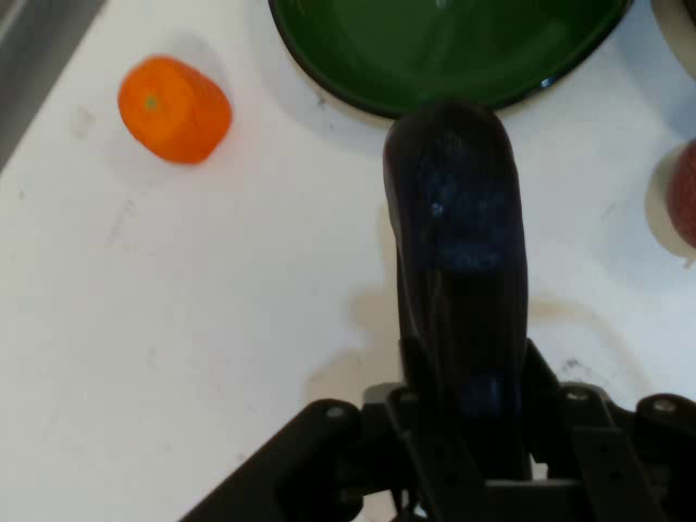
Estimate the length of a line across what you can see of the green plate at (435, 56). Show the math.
Actual span ≈ 16.6 cm
Edges: (294, 59), (585, 59)
Apparent span = 585 - 294 = 291 px
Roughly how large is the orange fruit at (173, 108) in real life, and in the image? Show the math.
Actual span ≈ 6.0 cm
Edges: (143, 146), (202, 73)
Apparent span = √((202 - 143)² + (146 - 73)²) = 94 px
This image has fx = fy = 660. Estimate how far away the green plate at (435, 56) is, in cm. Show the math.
Depth = focal length · actual span / apparent span = 660 · 16.6 / 291 = 37.6 cm
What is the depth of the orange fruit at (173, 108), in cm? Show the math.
Depth = focal length · actual span / apparent span = 660 · 6.0 / 94 = 42.1 cm
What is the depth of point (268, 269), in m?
0.423
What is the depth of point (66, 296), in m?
0.465
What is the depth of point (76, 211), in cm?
46.9
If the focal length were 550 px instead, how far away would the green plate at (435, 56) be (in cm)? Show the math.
Depth = focal length · actual span / apparent span = 550 · 16.6 / 291 = 31.4 cm
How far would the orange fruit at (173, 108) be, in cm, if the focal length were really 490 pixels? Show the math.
Depth = focal length · actual span / apparent span = 490 · 6.0 / 94 = 31.3 cm
